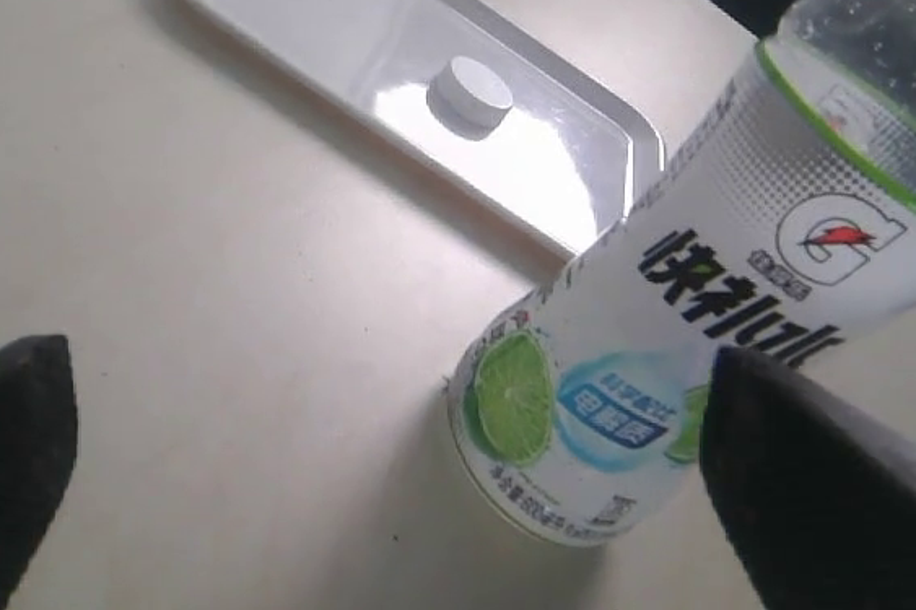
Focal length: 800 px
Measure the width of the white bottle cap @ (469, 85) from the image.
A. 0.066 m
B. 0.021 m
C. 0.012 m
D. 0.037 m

D

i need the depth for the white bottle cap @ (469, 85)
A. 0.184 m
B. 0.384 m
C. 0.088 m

B

